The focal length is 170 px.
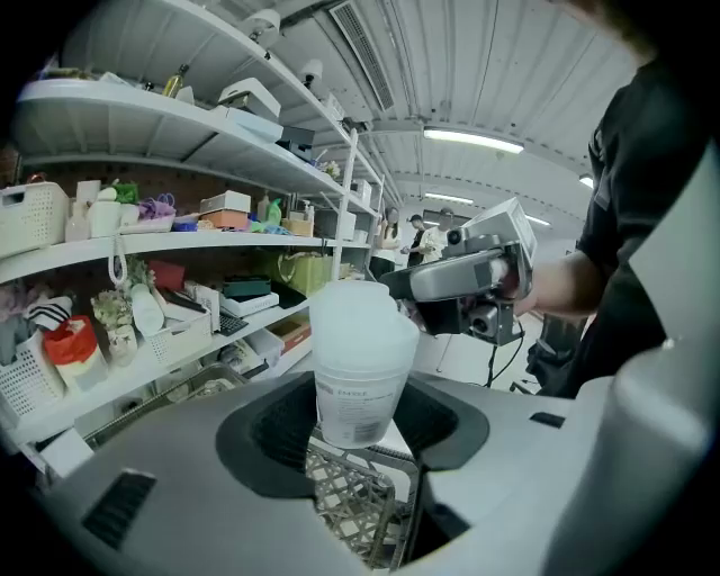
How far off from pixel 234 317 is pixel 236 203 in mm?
529

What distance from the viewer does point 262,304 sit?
0.84m

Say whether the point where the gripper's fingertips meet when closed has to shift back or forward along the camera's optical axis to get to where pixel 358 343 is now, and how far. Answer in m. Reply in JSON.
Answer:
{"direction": "back", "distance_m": 0.044}

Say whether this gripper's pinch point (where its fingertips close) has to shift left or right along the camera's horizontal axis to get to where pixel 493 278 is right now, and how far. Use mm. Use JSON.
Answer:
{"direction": "right", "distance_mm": 104}

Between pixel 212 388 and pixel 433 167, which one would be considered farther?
pixel 433 167

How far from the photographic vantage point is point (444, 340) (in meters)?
1.96

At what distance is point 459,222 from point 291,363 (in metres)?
5.97

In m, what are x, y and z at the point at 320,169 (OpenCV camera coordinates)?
(-0.262, -0.894, 1.125)

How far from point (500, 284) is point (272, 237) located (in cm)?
83.2

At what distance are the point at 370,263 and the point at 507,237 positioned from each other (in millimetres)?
2201

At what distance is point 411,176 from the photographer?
3.43 metres

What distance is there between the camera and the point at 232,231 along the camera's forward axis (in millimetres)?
629

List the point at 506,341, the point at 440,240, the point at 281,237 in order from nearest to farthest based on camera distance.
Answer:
the point at 506,341 < the point at 281,237 < the point at 440,240

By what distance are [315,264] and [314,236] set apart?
19.6 cm

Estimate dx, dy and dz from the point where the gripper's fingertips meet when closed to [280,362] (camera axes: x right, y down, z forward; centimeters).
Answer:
(-52.5, 47.6, 96.8)

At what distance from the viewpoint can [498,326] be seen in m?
0.14

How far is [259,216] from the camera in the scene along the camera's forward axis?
3.314 feet

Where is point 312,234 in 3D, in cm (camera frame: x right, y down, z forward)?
(-26.8, -33.3, 103.1)

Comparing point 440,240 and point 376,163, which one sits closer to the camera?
point 440,240

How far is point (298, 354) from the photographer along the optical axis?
1.23 metres

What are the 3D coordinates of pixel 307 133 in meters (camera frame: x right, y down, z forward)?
(-0.241, -0.790, 0.678)

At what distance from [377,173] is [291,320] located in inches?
121.18

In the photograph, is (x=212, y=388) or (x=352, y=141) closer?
(x=212, y=388)

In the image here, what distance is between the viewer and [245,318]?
2.452 ft

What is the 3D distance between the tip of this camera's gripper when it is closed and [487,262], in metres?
0.12

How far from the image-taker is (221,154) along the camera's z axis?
0.56m

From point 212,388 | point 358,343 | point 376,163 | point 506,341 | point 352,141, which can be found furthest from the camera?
point 376,163
